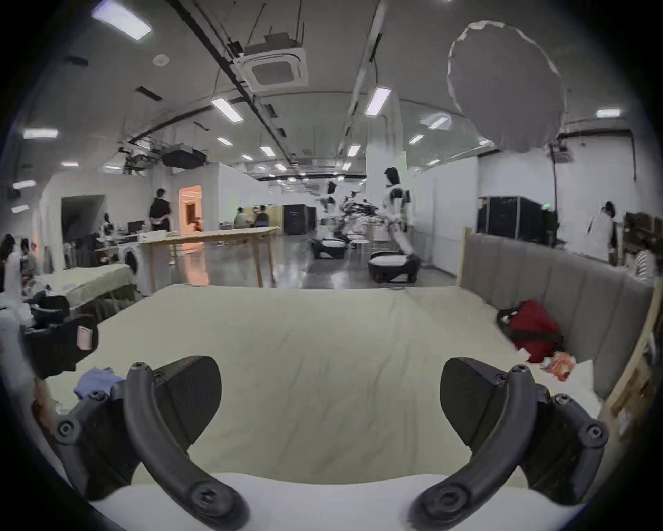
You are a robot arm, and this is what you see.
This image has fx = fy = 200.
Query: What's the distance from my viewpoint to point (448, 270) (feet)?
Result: 9.1
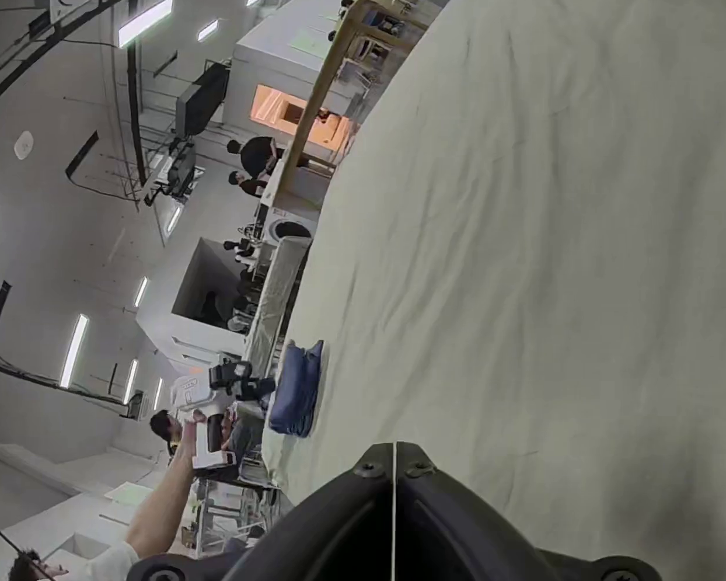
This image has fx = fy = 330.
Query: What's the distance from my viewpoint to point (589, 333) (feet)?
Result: 0.4
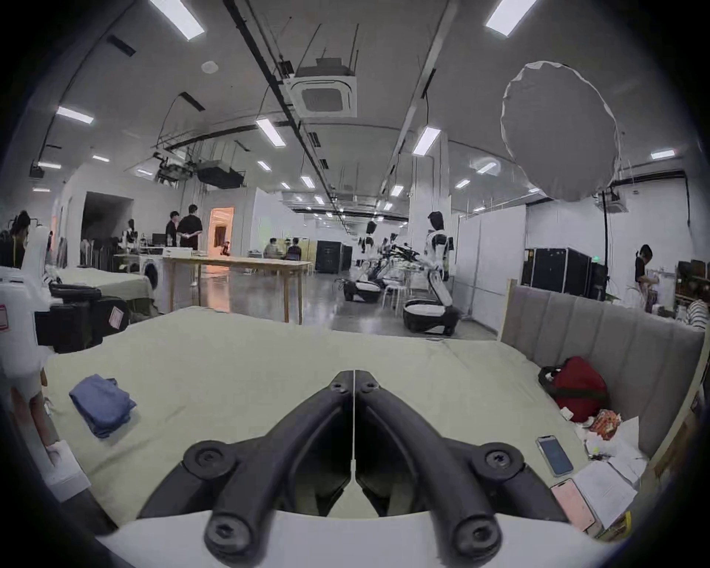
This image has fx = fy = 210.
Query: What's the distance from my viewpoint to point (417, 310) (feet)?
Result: 8.1
